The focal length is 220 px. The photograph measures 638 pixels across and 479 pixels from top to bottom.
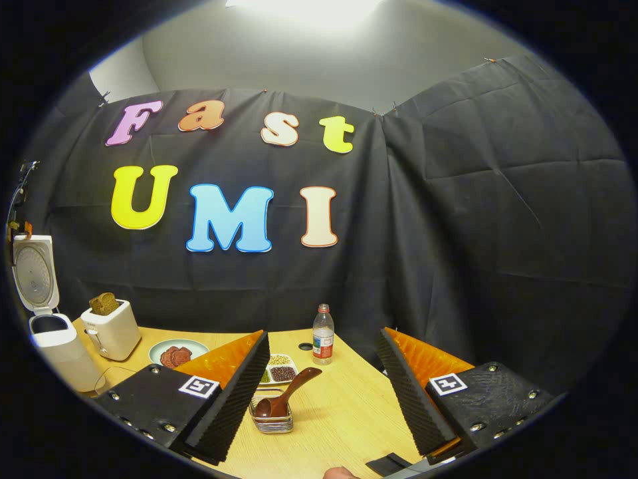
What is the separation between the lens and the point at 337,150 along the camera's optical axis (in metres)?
1.002

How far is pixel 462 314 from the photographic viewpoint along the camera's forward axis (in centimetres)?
61.1

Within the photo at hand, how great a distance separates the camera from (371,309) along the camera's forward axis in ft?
2.926

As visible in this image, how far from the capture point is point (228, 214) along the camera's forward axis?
32.36 inches

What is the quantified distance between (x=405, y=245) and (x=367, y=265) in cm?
19.7

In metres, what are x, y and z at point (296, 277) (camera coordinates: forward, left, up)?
(0.902, 0.098, -0.186)

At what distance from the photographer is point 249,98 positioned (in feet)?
2.832

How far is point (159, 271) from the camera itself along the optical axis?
697mm

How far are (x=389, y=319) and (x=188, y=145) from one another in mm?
1280

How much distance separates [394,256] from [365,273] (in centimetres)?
15.6

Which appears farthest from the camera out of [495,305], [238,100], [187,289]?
[238,100]

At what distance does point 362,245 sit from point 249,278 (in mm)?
523

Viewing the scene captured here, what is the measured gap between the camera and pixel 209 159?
2.600ft

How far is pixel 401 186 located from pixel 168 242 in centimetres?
107.5

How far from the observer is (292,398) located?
0.367m

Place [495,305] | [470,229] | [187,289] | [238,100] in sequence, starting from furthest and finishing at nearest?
[238,100]
[187,289]
[470,229]
[495,305]

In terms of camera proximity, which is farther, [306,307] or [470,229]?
[306,307]

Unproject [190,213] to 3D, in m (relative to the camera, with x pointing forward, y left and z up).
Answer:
(0.762, 0.528, 0.121)

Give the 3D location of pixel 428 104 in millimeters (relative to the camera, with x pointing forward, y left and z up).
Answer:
(801, -575, 816)

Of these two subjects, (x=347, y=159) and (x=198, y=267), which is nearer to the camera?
(x=198, y=267)

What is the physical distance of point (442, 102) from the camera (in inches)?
28.28

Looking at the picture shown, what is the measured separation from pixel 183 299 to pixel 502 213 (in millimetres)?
1254

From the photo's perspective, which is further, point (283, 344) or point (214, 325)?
point (214, 325)
